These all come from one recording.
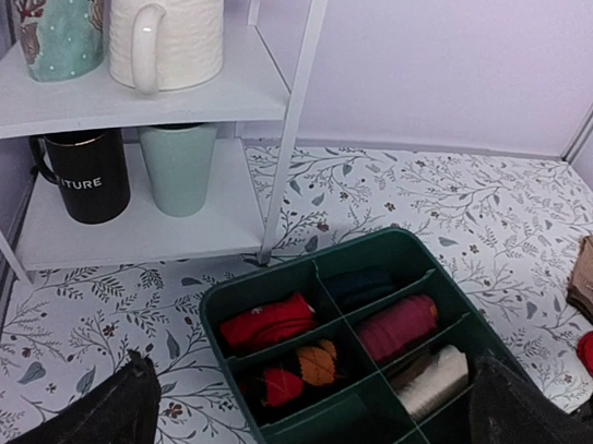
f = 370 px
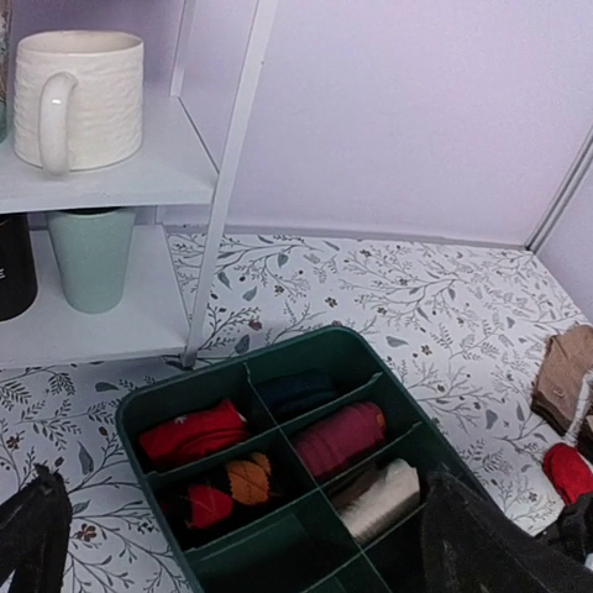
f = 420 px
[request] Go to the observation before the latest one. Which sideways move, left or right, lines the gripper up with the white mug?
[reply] left
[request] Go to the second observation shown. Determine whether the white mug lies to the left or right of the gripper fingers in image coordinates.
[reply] left
